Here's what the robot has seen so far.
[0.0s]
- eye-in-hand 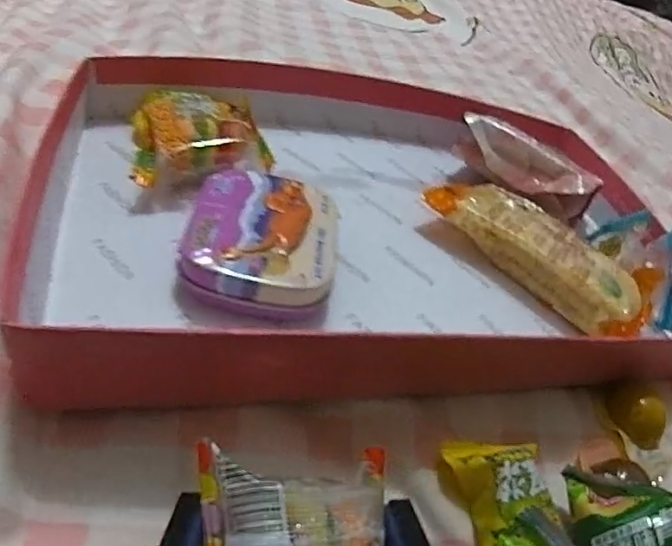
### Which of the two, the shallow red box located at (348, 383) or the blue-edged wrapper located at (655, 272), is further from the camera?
The blue-edged wrapper.

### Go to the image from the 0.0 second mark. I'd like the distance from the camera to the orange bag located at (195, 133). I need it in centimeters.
19.3 centimetres.

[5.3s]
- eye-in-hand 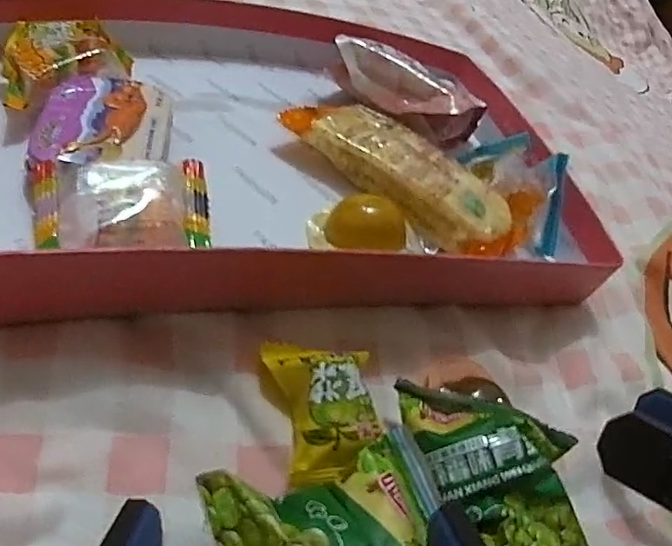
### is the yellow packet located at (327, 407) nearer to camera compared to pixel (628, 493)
Yes.

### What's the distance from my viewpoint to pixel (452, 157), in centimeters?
23.4 centimetres.

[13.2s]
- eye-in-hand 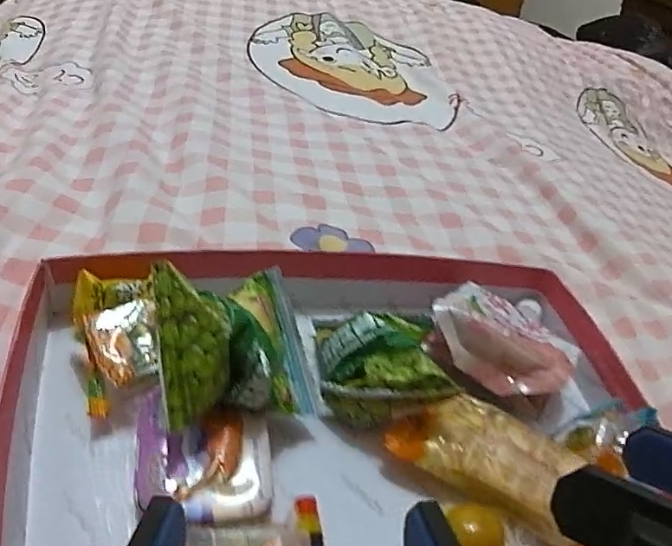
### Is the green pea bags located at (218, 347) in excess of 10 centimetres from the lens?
Yes.

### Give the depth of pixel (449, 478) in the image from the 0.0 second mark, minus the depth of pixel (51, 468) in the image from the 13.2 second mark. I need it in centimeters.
-2.4 centimetres.

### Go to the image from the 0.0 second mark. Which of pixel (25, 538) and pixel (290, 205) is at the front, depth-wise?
Pixel (25, 538).

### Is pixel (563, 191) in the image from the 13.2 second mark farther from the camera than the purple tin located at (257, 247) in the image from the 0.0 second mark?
Yes.

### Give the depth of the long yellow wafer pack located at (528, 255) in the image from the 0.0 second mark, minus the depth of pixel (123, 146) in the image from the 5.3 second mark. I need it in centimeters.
3.8 centimetres.

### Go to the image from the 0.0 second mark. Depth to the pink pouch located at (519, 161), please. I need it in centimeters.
23.5 centimetres.

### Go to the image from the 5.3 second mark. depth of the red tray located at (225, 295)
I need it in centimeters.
15.0 centimetres.

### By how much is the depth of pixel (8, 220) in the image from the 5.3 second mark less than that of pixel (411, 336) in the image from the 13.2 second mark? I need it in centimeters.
7.9 centimetres.

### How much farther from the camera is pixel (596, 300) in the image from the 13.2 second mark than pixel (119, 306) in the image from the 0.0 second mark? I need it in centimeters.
19.7 centimetres.

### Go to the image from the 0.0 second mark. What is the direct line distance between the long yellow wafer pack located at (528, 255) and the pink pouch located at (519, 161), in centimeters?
5.7 centimetres.

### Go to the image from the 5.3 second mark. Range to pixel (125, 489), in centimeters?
11.6 centimetres.

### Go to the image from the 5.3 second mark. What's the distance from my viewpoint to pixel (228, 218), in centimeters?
18.0 centimetres.

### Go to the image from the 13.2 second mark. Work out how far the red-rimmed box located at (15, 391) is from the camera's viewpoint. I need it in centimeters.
16.5 centimetres.

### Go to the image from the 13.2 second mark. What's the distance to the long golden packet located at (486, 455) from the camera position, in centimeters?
19.4 centimetres.

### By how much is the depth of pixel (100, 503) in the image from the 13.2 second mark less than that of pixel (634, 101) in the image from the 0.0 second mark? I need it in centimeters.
55.4 centimetres.

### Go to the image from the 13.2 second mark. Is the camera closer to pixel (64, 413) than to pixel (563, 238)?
Yes.

